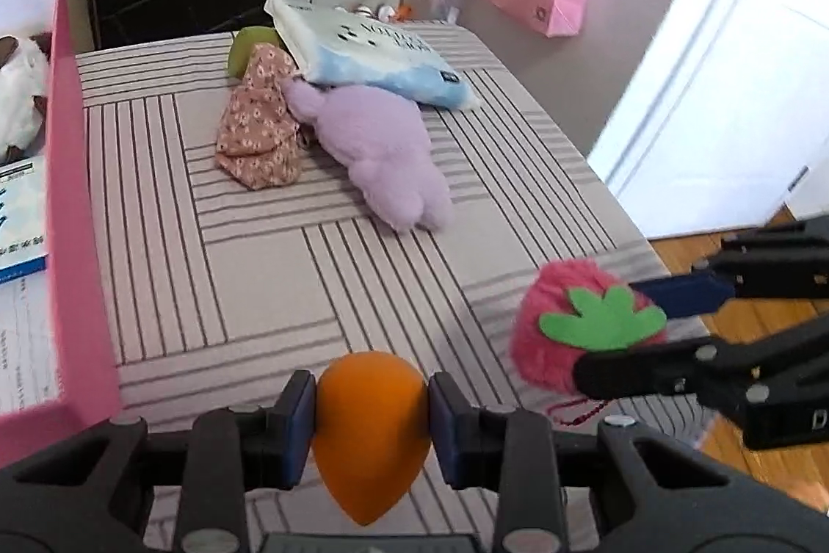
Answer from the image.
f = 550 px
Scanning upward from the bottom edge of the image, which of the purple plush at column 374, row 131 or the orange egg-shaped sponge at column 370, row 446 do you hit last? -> the purple plush
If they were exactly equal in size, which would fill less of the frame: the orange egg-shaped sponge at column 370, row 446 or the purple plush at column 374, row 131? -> the purple plush
